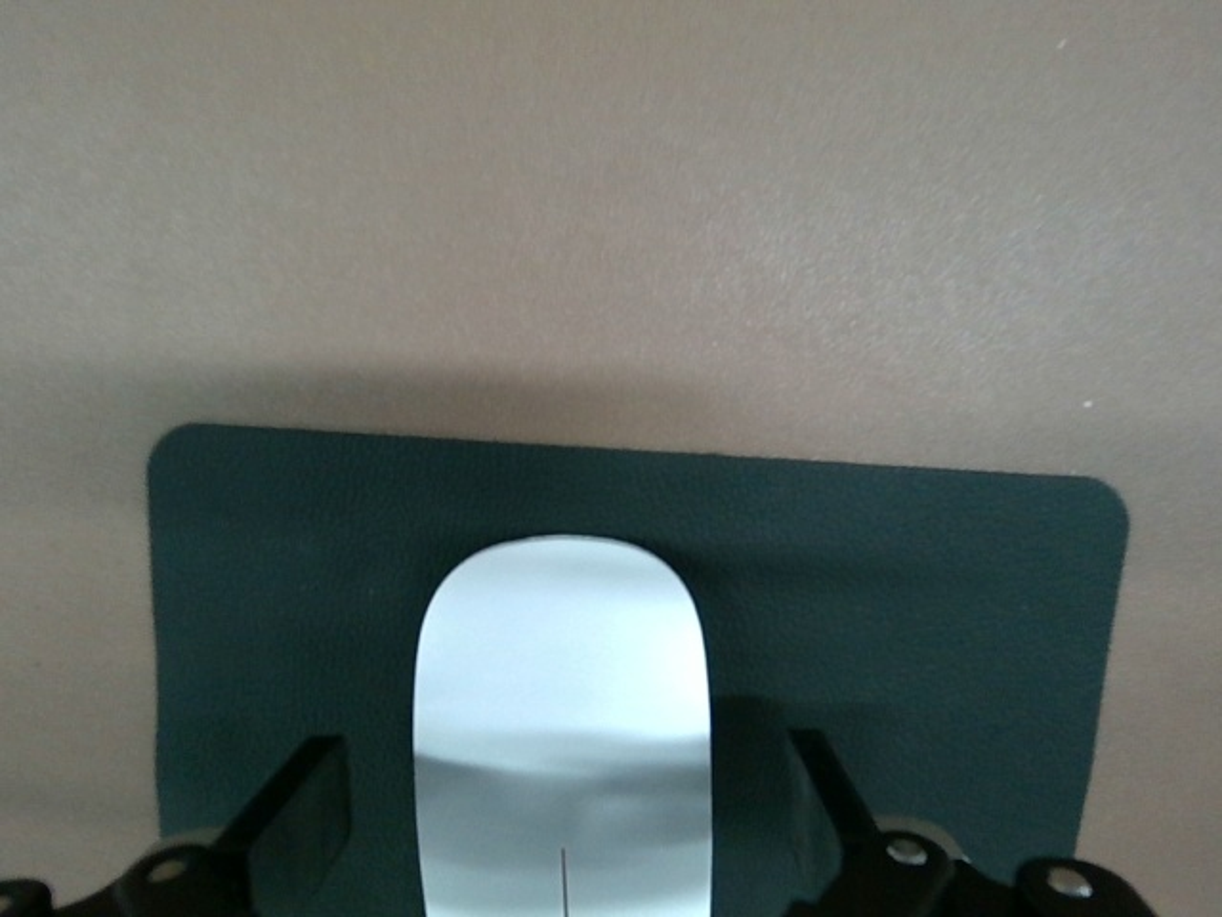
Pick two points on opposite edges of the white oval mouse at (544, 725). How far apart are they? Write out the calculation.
Real size ≈ 6.0 cm
Opposite edges: (413, 725), (709, 725)
Size in the image = 709 - 413 = 296 px
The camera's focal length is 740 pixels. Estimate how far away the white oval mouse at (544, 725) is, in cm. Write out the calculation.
Distance from the camera = focal length × real size / size in the image = 740 × 6.0 / 296 = 15.0 cm
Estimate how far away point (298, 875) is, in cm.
12.7
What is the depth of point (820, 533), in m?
0.155
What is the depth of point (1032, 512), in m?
0.154
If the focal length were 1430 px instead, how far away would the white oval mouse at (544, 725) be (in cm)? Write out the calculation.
Distance from the camera = focal length × real size / size in the image = 1430 × 6.0 / 296 = 29.0 cm
